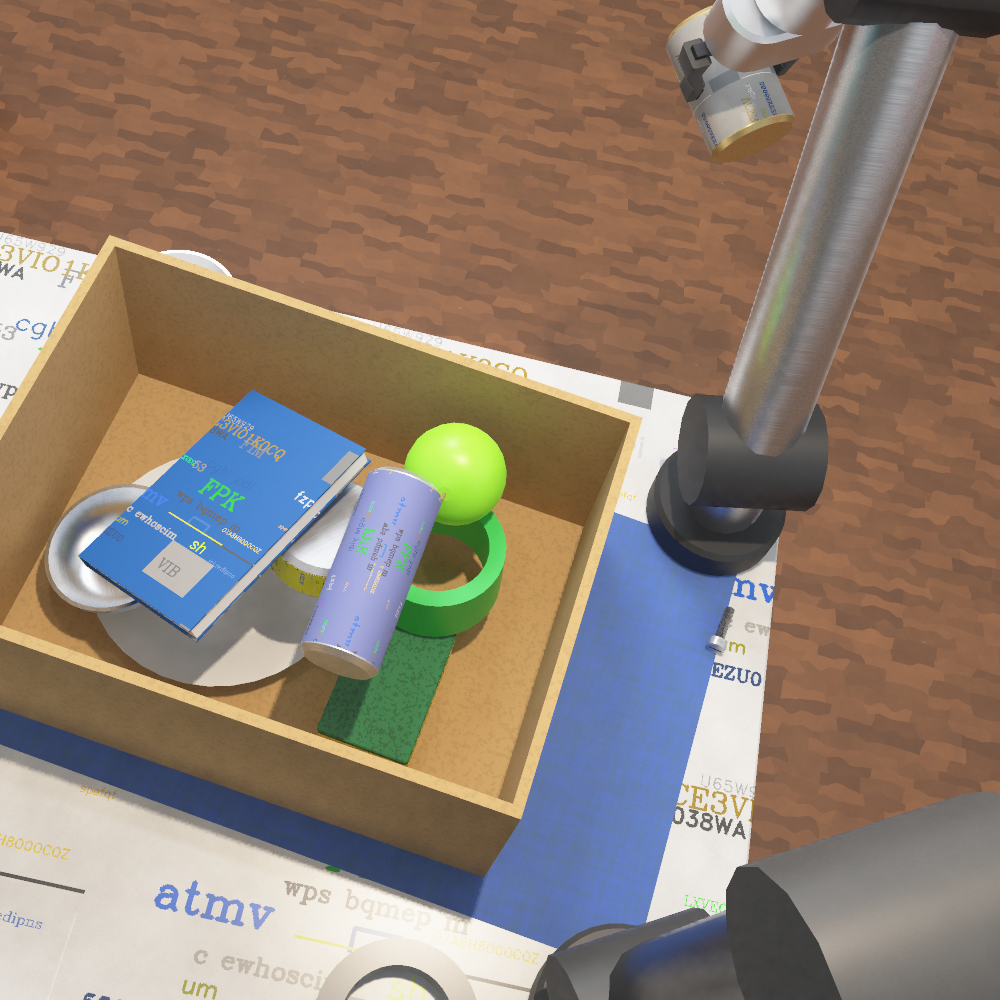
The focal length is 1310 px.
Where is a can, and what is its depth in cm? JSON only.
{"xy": [371, 573], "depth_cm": 83.5}
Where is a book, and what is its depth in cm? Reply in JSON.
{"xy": [224, 513], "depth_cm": 89.0}
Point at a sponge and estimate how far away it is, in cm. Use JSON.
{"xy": [389, 699], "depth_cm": 94.0}
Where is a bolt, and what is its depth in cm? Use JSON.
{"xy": [719, 640], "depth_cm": 102.7}
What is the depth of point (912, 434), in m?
2.116
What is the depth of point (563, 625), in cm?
89.0
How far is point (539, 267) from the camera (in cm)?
216.4
